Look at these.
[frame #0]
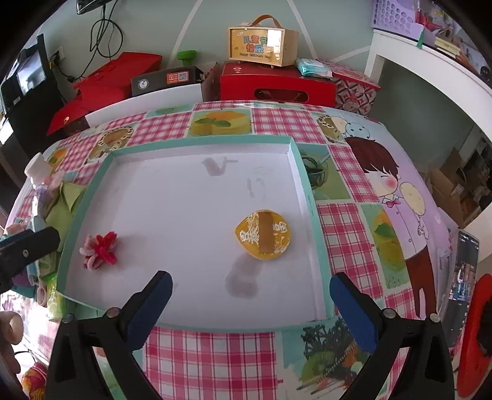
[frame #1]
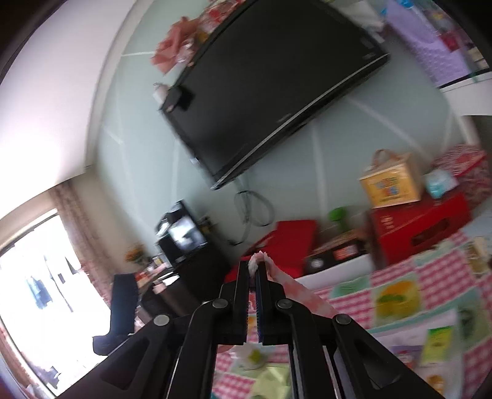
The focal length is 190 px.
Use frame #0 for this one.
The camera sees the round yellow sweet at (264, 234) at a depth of seventeen centimetres.
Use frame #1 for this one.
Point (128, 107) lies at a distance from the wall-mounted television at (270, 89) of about one hundred thirty-two centimetres.
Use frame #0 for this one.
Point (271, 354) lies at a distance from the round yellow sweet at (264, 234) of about eleven centimetres.
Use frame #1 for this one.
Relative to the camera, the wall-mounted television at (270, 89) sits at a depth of fifty-five centimetres.
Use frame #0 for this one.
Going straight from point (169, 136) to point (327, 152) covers twenty-seven centimetres.
